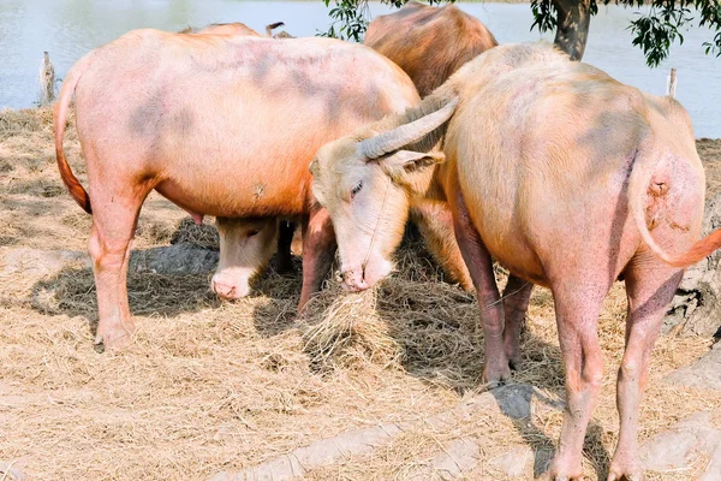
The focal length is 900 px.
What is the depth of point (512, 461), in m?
4.293
